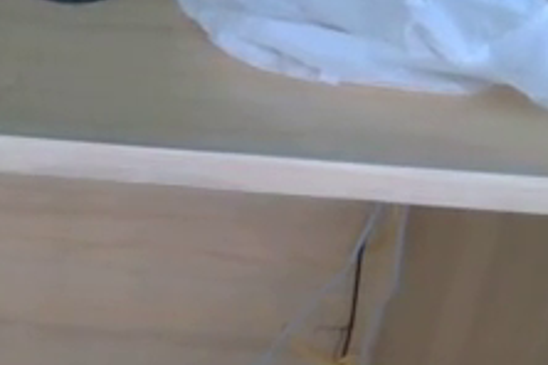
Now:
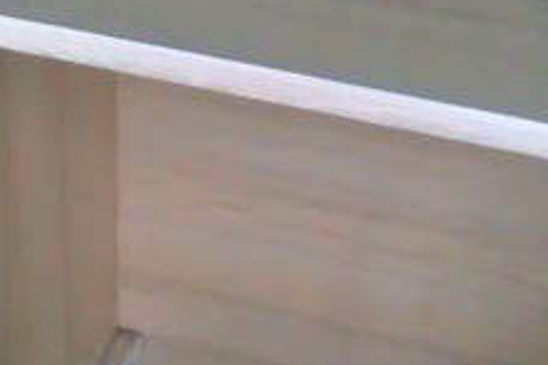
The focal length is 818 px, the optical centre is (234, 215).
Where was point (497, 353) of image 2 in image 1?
[218, 330]
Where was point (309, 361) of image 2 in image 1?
out of view
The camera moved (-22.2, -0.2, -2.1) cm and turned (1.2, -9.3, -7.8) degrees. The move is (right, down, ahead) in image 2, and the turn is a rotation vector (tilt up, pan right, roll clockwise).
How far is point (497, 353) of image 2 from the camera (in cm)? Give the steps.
Match in image 1: (218, 330)
Lens distortion: small
Without the rotation = (218, 330) rotated by (-1.2, 9.3, 7.8) degrees = (334, 354)
Disparity in x = 334 - 497 = -163 px
Pixels from centre = 334 - 234 = 100 px
Depth = (focal length * move right - pixels from centre * move ahead) / disparity = (818 * (-22.2) - 100 * (-2.1)) / (-163) = (-18159.6 - (-210)) / (-163) = -17949.6 / (-163) = 110.1 cm
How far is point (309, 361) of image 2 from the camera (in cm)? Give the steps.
Match in image 1: out of view, so can't triangulate
Depth by eye ≈ 119.7 cm
